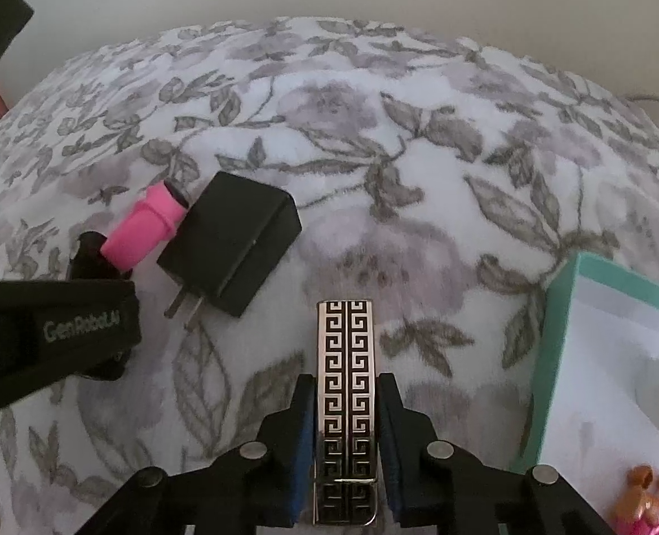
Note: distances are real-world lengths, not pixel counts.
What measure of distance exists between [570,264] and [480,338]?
4.8cm

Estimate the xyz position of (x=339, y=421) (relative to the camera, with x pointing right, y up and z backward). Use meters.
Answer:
(0.003, -0.048, -0.100)

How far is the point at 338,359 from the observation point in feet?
0.366

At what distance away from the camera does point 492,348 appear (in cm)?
12.5

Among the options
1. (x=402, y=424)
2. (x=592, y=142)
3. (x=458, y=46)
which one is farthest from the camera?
(x=458, y=46)

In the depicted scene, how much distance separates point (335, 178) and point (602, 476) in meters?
0.190

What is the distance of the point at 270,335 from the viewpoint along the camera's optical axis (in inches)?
5.40

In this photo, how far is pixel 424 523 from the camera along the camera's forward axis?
57mm

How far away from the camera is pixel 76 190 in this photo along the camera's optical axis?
198mm

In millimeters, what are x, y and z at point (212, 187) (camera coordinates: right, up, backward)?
(-51, 36, -144)

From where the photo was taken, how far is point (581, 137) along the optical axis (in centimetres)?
18.9

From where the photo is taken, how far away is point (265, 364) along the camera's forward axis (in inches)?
5.16

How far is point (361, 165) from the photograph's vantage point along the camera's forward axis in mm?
181

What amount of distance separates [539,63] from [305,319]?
330 mm

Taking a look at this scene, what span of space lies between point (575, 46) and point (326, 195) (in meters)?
0.337

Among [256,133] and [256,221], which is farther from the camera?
[256,133]

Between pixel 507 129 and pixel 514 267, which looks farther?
pixel 507 129

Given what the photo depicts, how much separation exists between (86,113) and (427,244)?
0.370 metres

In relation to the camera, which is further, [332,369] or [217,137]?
[217,137]

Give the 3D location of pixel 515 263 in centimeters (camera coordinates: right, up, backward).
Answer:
(8.5, 0.3, -14.4)

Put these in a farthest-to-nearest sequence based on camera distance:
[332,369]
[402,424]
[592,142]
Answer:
[592,142], [332,369], [402,424]

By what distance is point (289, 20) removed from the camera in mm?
324

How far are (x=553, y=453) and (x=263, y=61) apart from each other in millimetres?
337
